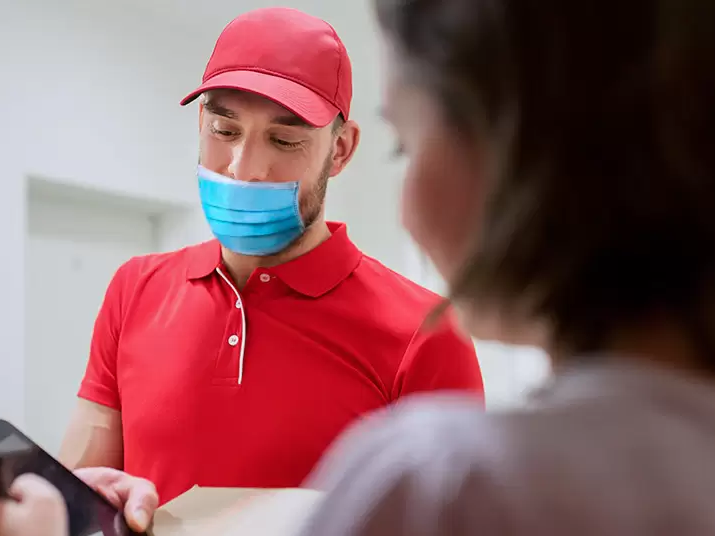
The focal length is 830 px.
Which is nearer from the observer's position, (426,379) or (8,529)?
(8,529)

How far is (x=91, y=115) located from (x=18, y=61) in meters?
0.28

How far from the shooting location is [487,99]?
0.40 m

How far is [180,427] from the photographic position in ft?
3.47

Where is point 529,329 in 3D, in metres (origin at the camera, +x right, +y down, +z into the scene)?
(0.09, 0.03, 0.42)

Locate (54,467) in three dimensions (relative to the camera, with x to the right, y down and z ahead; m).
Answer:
(-0.27, 0.18, 0.73)

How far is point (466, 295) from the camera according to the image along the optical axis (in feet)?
1.36

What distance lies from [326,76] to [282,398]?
461mm

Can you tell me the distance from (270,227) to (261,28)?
0.30 metres

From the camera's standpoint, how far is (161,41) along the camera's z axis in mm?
2905

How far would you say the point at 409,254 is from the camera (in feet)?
11.2

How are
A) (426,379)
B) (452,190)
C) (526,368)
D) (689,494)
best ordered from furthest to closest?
(526,368), (426,379), (452,190), (689,494)

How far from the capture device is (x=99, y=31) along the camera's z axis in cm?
267

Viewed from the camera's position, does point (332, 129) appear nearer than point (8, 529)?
No

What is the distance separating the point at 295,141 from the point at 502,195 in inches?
31.5

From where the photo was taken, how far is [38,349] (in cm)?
251

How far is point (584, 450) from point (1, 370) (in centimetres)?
217

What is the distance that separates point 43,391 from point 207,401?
165 centimetres

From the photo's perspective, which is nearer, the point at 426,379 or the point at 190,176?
the point at 426,379

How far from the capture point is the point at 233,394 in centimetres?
107

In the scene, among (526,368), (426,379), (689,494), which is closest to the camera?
(689,494)

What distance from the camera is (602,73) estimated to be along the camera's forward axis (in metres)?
0.38

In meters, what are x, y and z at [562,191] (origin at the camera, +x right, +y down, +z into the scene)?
(0.09, -0.03, 0.38)
